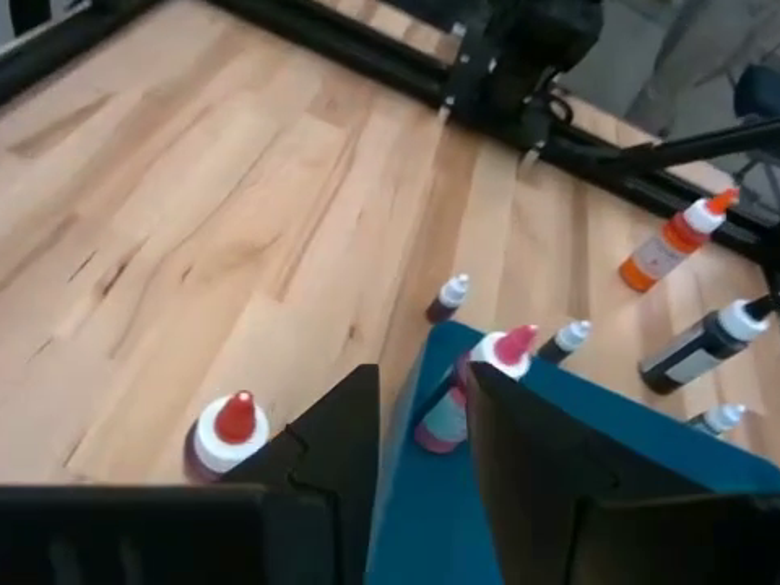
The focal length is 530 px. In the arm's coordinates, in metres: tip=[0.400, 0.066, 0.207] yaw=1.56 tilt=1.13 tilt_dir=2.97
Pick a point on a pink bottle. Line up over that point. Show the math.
Pink bottle: at (442, 431)
Going straight down, the gripper lands: below the picture
Error right in the picture ~ 0.085 m
Error up in the picture ~ 0.095 m
Picture right, in the arm's axes = (cos(yaw), sin(yaw)) = (cos(1.56), sin(1.56)) = (0.011, 1.000)
Picture up, in the arm's axes = (-sin(yaw), cos(yaw)) = (-1.000, 0.011)
Move = error right * picture right + error up * picture up = 0.085 * (0.011, 1.000) + 0.095 * (-1.000, 0.011) = (-0.094, 0.086) m
New position = tip + move = (0.400, 0.066) + (-0.094, 0.086) = (0.306, 0.152) m
Distance to move = sqrt((-0.094)**2 + 0.086**2) = 0.127 m
Lined up before moving (within 0.02 m)? 0.127 >= 0.02, so no
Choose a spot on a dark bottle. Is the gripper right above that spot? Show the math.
Dark bottle: at (723, 332)
Going straight down, the gripper lands: below the picture
Error right in the picture ~ 0.291 m
Error up in the picture ~ 0.182 m
Picture right, in the arm's axes = (cos(yaw), sin(yaw)) = (cos(1.56), sin(1.56)) = (0.011, 1.000)
Picture up, in the arm's axes = (-sin(yaw), cos(yaw)) = (-1.000, 0.011)
Move = error right * picture right + error up * picture up = 0.291 * (0.011, 1.000) + 0.182 * (-1.000, 0.011) = (-0.179, 0.293) m
New position = tip + move = (0.400, 0.066) + (-0.179, 0.293) = (0.221, 0.359) m
Distance to move = sqrt((-0.179)**2 + 0.293**2) = 0.343 m
Lined up (within 0.02 m)? 0.343 >= 0.02, so no
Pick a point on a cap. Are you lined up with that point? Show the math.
Cap: at (236, 416)
Going straight down, the gripper lands: below the picture
Error right in the picture ~ -0.034 m
Error up in the picture ~ 0.041 m
Picture right, in the arm's axes = (cos(yaw), sin(yaw)) = (cos(1.56), sin(1.56)) = (0.011, 1.000)
Picture up, in the arm's axes = (-sin(yaw), cos(yaw)) = (-1.000, 0.011)
Move = error right * picture right + error up * picture up = -0.034 * (0.011, 1.000) + 0.041 * (-1.000, 0.011) = (-0.041, -0.034) m
New position = tip + move = (0.400, 0.066) + (-0.041, -0.034) = (0.359, 0.032) m
Distance to move = sqrt((-0.041)**2 + (-0.034)**2) = 0.053 m
Lined up (within 0.02 m)? 0.053 >= 0.02, so no
